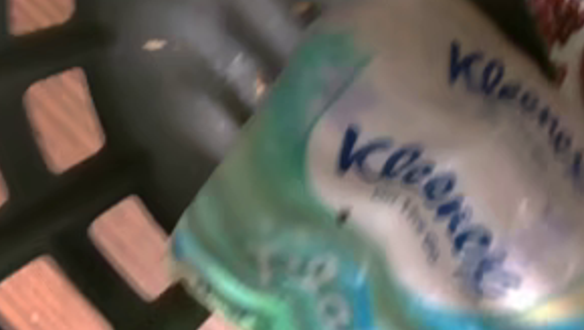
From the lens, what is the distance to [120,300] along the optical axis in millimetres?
122

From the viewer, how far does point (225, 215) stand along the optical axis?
4.00 inches

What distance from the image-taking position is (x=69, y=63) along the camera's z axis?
0.409 feet

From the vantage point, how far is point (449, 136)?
75 millimetres

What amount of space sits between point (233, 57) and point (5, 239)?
0.053m

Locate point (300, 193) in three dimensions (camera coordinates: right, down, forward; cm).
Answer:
(0.1, 0.4, 8.9)

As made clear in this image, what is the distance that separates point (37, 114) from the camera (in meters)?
0.120

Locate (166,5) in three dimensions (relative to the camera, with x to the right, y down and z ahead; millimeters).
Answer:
(-23, -30, 131)

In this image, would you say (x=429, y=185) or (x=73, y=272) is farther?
(x=73, y=272)

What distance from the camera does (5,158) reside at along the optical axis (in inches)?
4.53

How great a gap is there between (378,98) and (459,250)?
0.022 metres

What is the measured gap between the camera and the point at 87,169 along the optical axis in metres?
0.128

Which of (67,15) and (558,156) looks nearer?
(558,156)

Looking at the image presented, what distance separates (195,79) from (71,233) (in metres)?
0.039

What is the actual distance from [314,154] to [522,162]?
0.083 ft

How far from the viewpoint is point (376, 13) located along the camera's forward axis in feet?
0.262

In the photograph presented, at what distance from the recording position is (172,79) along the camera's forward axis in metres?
0.137

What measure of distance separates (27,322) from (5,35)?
1.82 inches

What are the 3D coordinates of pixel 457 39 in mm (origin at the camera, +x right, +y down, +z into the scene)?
(20, -15, 78)

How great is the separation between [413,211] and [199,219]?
1.59 inches

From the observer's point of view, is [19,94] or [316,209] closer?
[316,209]
